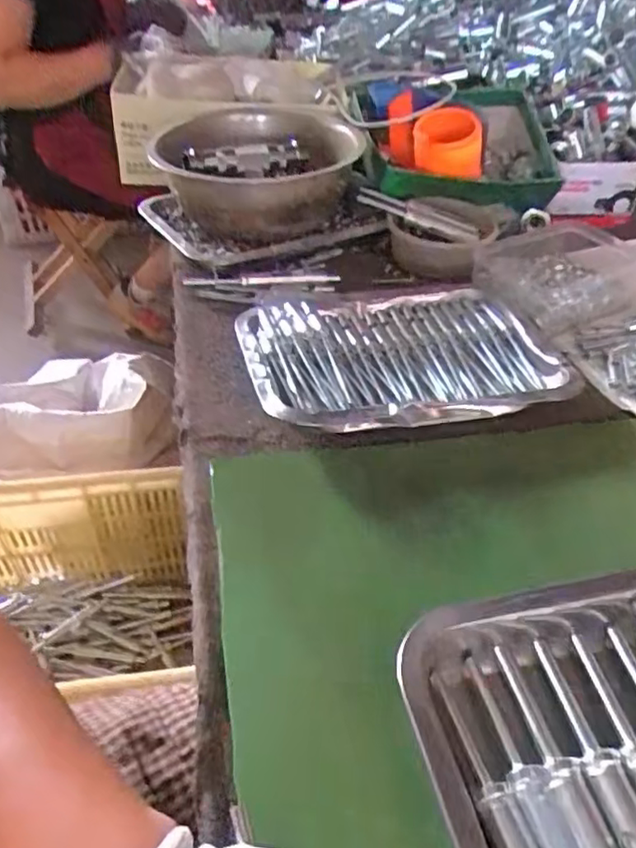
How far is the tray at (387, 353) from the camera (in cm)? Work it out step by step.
Opposite edges: (246, 372), (570, 366)
Actual size ≈ 27.2 cm
Size in pixels = √((570 − 246)² + (372 − 366)²) = 324 px
Focal length ≈ 640 px
Depth = focal length × actual size / size in pixels = 640 × 27.2 / 324 = 53.7 cm
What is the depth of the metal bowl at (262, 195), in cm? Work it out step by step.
Opposite edges: (148, 148), (365, 148)
Actual size ≈ 24.3 cm
Size in pixels = 365 − 148 = 217 px
Depth = focal length × actual size / size in pixels = 640 × 24.3 / 217 = 71.7 cm
